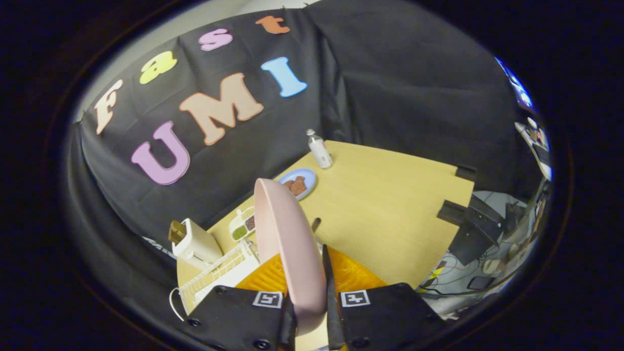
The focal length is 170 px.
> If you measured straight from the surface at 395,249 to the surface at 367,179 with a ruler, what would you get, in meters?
0.318 meters
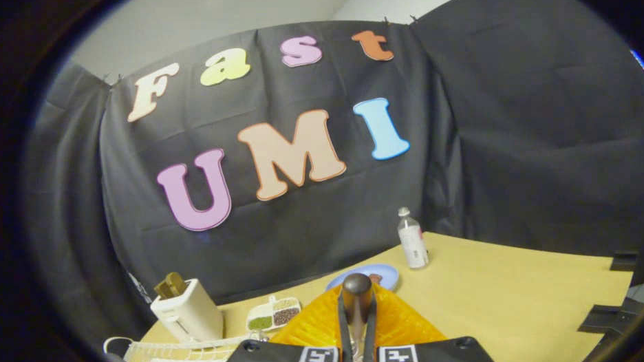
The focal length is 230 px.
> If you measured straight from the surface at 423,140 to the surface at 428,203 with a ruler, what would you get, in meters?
0.335 meters
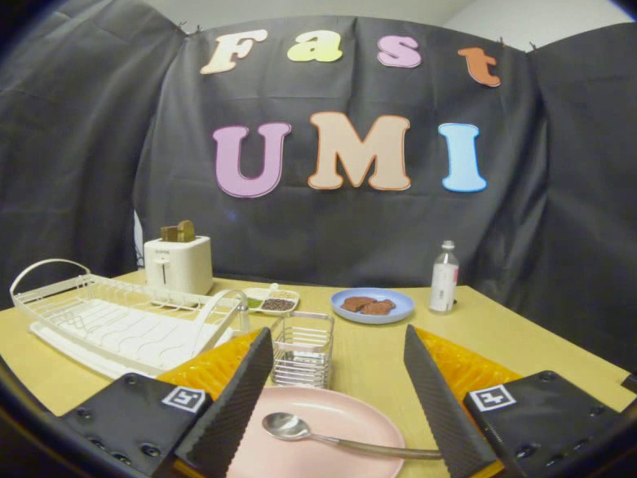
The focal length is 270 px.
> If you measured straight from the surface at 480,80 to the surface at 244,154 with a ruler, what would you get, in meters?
1.105 meters
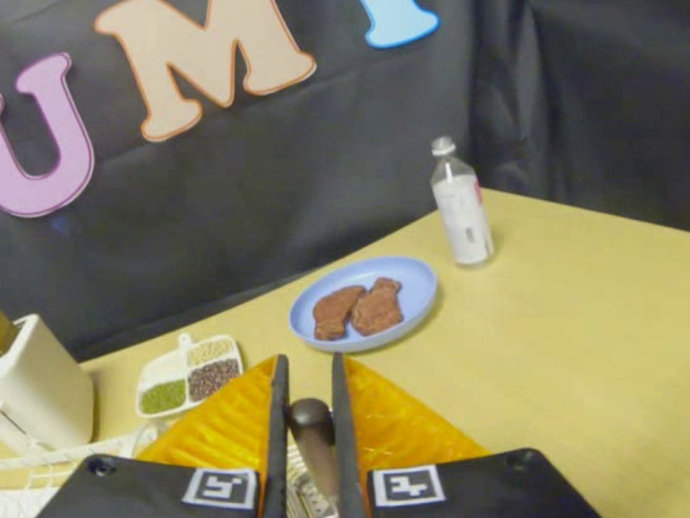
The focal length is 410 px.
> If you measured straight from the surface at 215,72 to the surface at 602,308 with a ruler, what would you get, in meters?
0.751 meters
